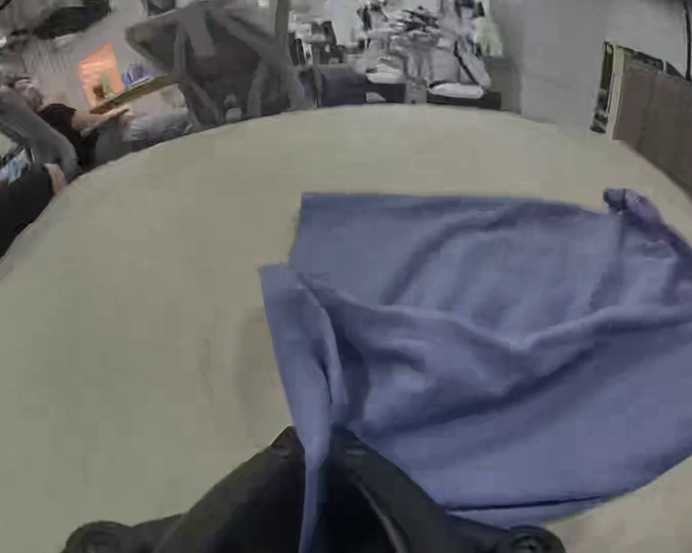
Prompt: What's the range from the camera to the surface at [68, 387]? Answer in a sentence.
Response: The z-distance from the camera to the surface at [68, 387] is 0.157 m.

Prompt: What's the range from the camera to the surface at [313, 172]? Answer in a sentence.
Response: The z-distance from the camera to the surface at [313, 172] is 0.399 m.

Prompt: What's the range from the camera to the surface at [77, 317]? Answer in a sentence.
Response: The z-distance from the camera to the surface at [77, 317] is 0.218 m.

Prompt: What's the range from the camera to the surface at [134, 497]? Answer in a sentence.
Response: The z-distance from the camera to the surface at [134, 497] is 0.106 m.

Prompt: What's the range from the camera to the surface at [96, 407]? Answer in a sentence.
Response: The z-distance from the camera to the surface at [96, 407] is 0.148 m.

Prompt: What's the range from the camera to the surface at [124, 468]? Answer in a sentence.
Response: The z-distance from the camera to the surface at [124, 468] is 0.119 m.

